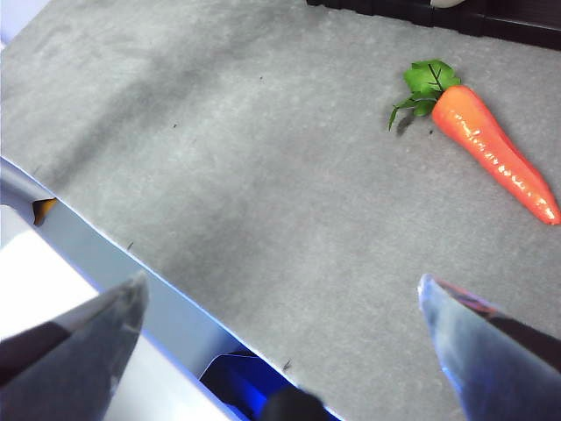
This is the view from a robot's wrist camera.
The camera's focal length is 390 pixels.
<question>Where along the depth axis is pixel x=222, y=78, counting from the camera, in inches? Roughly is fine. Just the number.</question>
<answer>20</answer>
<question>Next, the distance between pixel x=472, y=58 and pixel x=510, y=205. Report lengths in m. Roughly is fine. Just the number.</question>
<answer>0.17</answer>
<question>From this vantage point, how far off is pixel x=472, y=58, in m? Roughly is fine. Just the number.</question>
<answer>0.40</answer>
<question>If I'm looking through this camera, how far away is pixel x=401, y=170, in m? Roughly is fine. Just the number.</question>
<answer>0.37</answer>
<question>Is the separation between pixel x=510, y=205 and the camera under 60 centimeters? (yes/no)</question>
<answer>yes</answer>
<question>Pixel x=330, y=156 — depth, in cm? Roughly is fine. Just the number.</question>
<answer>40</answer>
